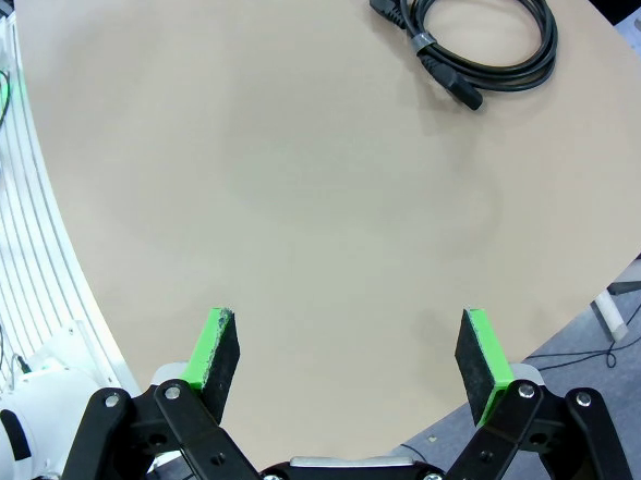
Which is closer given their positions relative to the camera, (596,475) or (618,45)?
(596,475)

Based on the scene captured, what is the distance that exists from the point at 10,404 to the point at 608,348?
148.9 centimetres

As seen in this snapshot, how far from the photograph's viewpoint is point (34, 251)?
525 millimetres

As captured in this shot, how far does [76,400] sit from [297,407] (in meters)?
0.336

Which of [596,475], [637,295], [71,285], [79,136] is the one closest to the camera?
[596,475]

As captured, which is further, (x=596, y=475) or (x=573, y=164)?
(x=573, y=164)

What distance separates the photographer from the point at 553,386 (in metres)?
1.037

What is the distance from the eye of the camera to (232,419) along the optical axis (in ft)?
0.993

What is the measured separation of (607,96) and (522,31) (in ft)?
0.338

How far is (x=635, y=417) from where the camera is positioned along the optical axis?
3.158 feet

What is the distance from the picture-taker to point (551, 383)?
104.0cm

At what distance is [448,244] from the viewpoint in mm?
295

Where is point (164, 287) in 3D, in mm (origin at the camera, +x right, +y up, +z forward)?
(-137, -41, 325)

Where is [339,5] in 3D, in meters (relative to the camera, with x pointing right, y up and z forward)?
(0.017, 0.226, 0.334)

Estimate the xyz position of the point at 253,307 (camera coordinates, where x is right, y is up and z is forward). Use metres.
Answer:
(-0.054, -0.054, 0.311)

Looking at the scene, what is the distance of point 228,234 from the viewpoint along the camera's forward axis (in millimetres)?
322

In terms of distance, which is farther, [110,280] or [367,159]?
[110,280]

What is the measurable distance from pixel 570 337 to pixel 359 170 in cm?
112.0

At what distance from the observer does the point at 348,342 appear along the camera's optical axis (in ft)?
0.976

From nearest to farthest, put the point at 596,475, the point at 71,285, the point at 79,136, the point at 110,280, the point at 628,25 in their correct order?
the point at 596,475 → the point at 110,280 → the point at 79,136 → the point at 71,285 → the point at 628,25

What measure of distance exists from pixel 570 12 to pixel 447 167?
0.773 feet

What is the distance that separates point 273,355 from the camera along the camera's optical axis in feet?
0.999

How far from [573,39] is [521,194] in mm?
183
